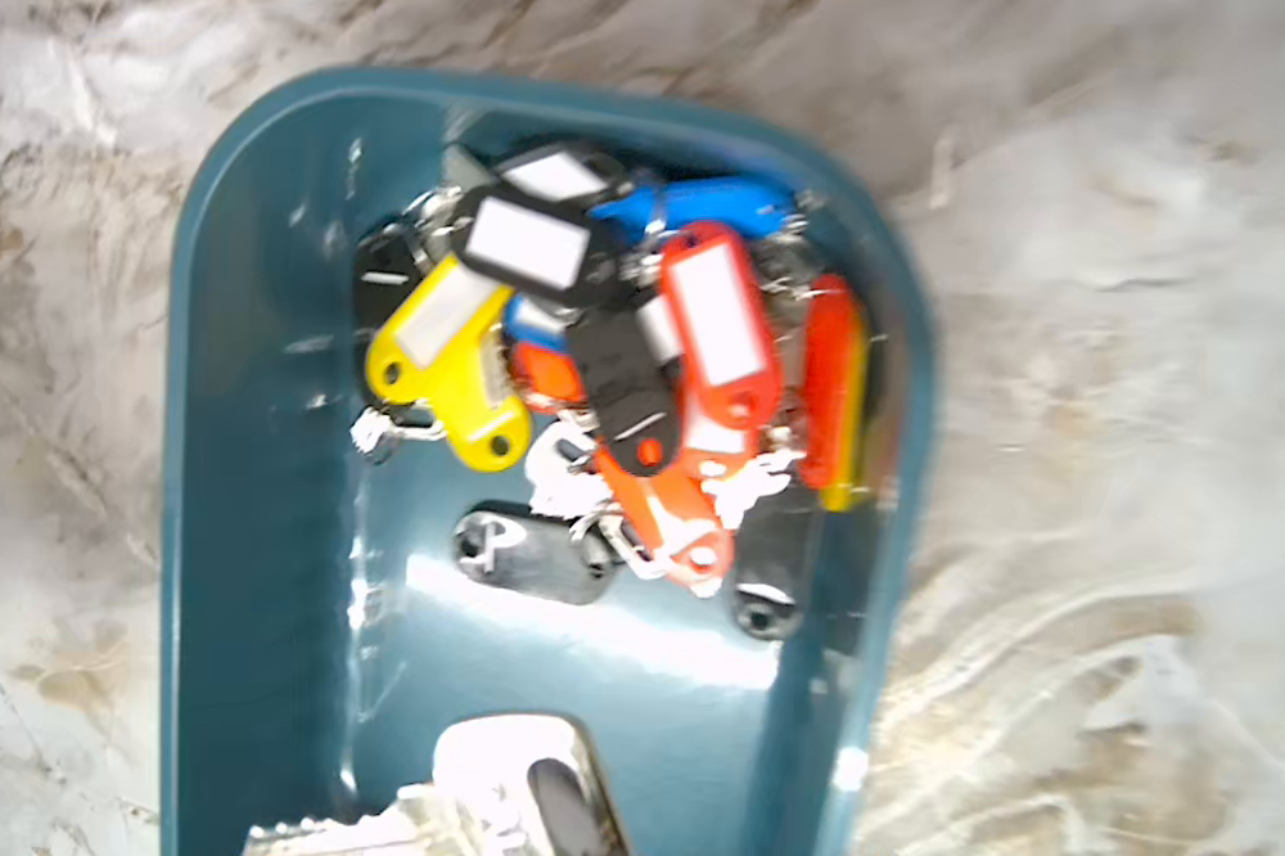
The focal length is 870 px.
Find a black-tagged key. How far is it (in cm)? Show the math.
Position in the image: (513, 550)
Endpoints: (452, 534), (614, 572)
Size in the image = √((614 − 452)² + (572 − 534)²) = 166 px
Physical size ≈ 4.9 cm
Depth = focal length × physical size ÷ size in the image = 870 × 4.9 ÷ 166 = 25.7 cm
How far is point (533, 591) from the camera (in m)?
0.256
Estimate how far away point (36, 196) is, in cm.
27.5
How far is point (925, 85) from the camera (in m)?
0.207
